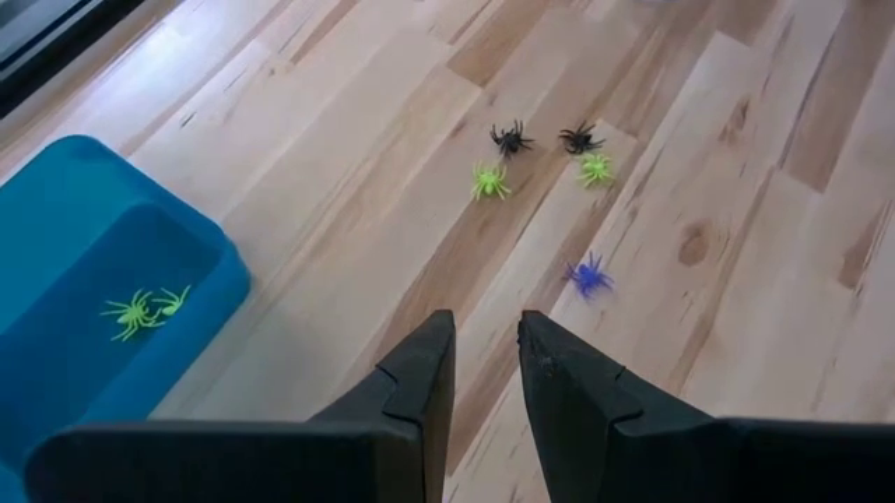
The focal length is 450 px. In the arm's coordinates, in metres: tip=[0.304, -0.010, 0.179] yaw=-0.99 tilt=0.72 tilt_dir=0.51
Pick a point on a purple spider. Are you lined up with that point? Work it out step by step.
Purple spider: at (590, 274)
Spot straight below the gripper: (449, 393)
Offset right in the picture ≈ 0.100 m
Offset up in the picture ≈ 0.081 m
Picture right, in the arm's axes = (cos(yaw), sin(yaw)) = (cos(-0.99), sin(-0.99)) = (0.549, -0.836)
Picture up, in the arm's axes = (-sin(yaw), cos(yaw)) = (0.836, 0.549)
Move = offset right * picture right + offset up * picture up = 0.100 * (0.549, -0.836) + 0.081 * (0.836, 0.549) = (0.123, -0.039) m
Goal = tip + move = (0.304, -0.010) + (0.123, -0.039) = (0.427, -0.049) m
Distance to move = sqrt(0.123^2 + (-0.039)^2) = 0.129 m
Lined up (within 0.02 m)? 0.129 >= 0.02, so no
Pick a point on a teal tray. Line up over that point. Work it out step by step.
Teal tray: at (113, 252)
Spot straight below the gripper: (449, 393)
Offset right in the picture ≈ -0.227 m
Offset up in the picture ≈ 0.090 m
Picture right, in the arm's axes = (cos(yaw), sin(yaw)) = (cos(-0.99), sin(-0.99)) = (0.549, -0.836)
Picture up, in the arm's axes = (-sin(yaw), cos(yaw)) = (0.836, 0.549)
Move = offset right * picture right + offset up * picture up = -0.227 * (0.549, -0.836) + 0.090 * (0.836, 0.549) = (-0.049, 0.239) m
Goal = tip + move = (0.304, -0.010) + (-0.049, 0.239) = (0.255, 0.229) m
Distance to move = sqrt((-0.049)^2 + 0.239^2) = 0.244 m
Lined up before the move (within 0.02 m)? 0.244 >= 0.02, so no
